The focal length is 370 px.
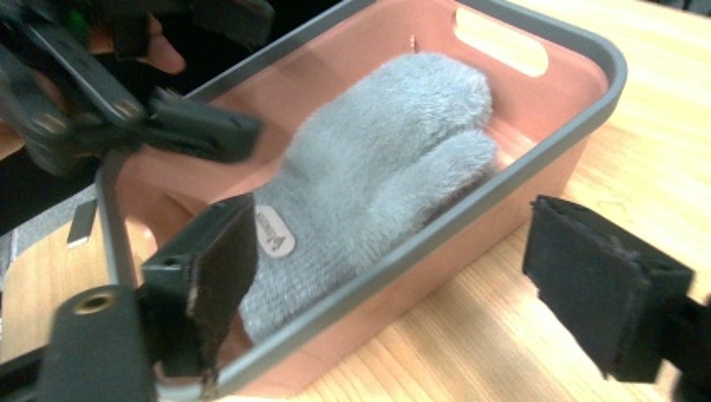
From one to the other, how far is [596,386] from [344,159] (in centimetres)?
17.4

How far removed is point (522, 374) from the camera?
7.35 inches

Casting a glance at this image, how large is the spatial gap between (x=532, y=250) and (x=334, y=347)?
0.129 metres

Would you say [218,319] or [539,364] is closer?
[218,319]

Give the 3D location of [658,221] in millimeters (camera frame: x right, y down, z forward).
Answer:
(177, 13, 212)

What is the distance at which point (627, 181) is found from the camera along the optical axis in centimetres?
22.9

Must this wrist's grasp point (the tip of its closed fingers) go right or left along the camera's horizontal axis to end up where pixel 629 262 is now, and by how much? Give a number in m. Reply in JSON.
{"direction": "right", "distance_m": 0.040}

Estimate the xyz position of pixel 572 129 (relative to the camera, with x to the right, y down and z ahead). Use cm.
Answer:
(9.4, -3.1, 15.6)

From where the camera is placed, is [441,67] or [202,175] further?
[202,175]

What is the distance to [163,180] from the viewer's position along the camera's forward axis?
260 mm

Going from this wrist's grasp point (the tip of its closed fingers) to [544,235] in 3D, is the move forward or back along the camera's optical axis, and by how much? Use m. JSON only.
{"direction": "back", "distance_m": 0.024}

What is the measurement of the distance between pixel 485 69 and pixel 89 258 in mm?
359

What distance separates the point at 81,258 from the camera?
1.042 ft

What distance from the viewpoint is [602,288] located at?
0.071 m

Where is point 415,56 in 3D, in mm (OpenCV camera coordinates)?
(42, -100, 253)

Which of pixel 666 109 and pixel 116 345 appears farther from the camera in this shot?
pixel 666 109

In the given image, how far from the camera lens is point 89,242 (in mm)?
328

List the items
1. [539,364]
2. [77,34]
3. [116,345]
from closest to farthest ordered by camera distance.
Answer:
[116,345], [77,34], [539,364]

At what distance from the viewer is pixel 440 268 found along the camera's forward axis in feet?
0.652

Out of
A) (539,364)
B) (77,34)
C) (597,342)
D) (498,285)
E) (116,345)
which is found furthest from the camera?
(498,285)

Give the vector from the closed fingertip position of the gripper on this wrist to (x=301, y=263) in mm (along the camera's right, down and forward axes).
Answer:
(-37, 26, 76)

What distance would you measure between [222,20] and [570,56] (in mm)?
192

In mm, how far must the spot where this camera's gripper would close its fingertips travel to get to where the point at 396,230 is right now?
82

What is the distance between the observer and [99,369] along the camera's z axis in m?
0.048

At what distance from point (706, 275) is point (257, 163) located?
0.298 metres

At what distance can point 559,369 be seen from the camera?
184 millimetres

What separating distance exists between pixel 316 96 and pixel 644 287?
26.8 cm
